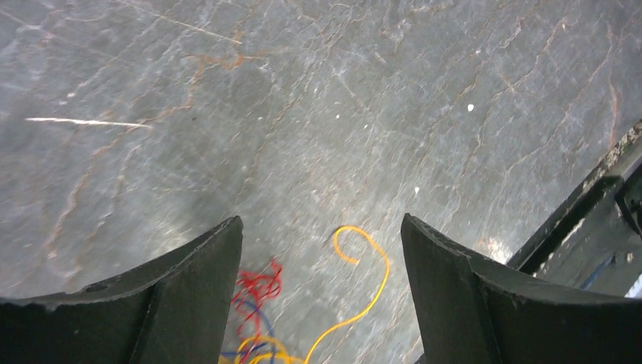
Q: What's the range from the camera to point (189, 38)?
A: 23.2cm
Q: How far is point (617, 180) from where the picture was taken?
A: 37.9cm
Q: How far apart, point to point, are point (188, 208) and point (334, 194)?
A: 11.1cm
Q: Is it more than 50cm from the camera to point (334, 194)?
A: No
